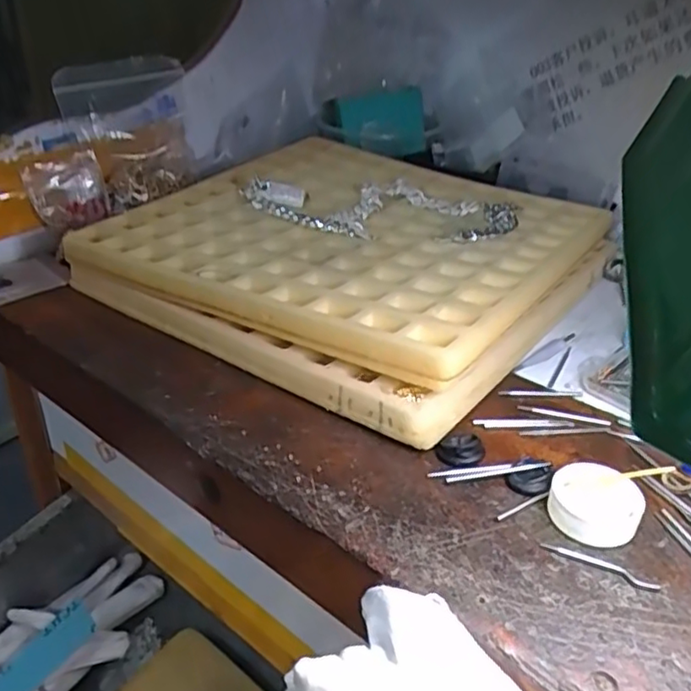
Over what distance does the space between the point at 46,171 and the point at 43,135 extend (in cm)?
2.3

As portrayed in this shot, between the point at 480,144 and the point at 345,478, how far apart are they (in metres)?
0.389

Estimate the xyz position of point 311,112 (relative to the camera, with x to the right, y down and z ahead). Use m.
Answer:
(-0.031, -0.209, 0.579)

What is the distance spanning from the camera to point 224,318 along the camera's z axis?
1.067 feet

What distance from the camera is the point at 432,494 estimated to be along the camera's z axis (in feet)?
0.832

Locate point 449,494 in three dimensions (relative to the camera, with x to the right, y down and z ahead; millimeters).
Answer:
(41, 59, 255)

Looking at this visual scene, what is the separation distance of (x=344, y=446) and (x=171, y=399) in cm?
8.6

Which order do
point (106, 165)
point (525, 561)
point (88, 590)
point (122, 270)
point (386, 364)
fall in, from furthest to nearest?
point (88, 590), point (106, 165), point (122, 270), point (386, 364), point (525, 561)

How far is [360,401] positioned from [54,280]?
8.98 inches

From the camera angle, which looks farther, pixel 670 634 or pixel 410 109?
pixel 410 109

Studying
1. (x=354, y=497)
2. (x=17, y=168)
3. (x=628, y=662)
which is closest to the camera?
(x=628, y=662)

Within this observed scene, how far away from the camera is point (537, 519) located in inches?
9.58

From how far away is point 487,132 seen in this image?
55.3cm

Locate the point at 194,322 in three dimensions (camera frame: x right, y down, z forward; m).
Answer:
(-0.079, -0.012, 0.339)

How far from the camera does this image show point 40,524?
458mm

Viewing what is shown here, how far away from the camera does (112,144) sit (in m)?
0.427

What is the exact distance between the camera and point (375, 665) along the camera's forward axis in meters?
0.198

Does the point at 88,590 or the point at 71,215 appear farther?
the point at 88,590

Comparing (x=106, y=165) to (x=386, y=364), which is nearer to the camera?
(x=386, y=364)

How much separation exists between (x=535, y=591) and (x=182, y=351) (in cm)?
21.0

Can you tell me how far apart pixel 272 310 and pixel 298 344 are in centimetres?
2.0

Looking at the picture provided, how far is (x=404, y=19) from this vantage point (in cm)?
53.6

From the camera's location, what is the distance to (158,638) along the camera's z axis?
47.0cm
